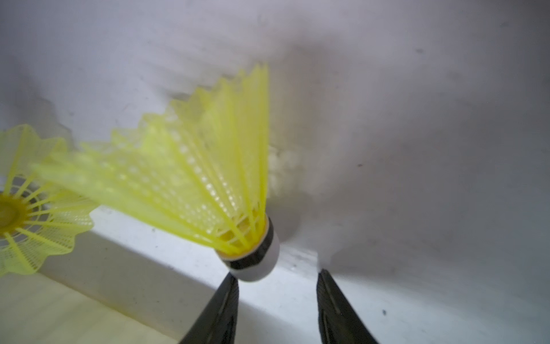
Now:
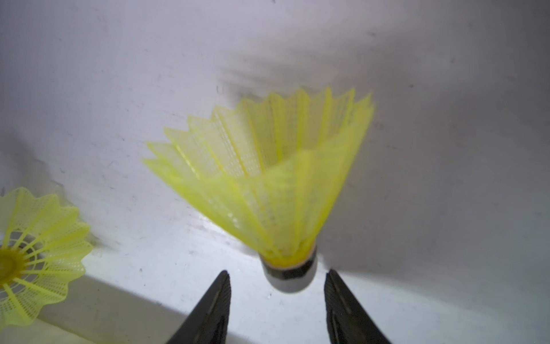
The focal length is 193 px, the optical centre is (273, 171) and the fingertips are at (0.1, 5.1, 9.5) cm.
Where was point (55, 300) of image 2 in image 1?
[60, 252]
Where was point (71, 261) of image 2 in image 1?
[78, 214]
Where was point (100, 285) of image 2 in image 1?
[107, 243]
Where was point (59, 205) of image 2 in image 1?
[66, 151]
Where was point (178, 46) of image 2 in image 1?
out of view
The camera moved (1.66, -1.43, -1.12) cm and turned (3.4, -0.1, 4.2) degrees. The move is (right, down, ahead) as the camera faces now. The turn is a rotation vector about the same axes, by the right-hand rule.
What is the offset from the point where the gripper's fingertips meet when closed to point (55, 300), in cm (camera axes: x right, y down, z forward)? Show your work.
Match in image 1: (60, 252)
Lens distortion: small, but non-square pixels can throw off triangulation
Depth by eye ≈ 12.0 cm
Right of the camera ≈ -13.6 cm
Down from the camera ≈ 7.5 cm
From the fingertips = (right, down, depth) - fingertips = (-13.6, 7.5, 12.0) - (0.1, 5.1, 9.5) = (-13.7, 2.4, 2.5) cm
If I closed now, would that point be between the fingertips? no
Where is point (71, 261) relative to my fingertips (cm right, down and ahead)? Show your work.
Match in image 1: (78, 214)
Lens distortion: small, but non-square pixels can throw off triangulation
Depth by eye ≈ 11.7 cm
Right of the camera ≈ -12.3 cm
Down from the camera ≈ 5.1 cm
From the fingertips = (right, down, depth) - fingertips = (-12.3, 5.1, 11.7) - (0.1, 5.1, 9.5) = (-12.4, 0.0, 2.2) cm
If I closed now, would that point be between the fingertips? no
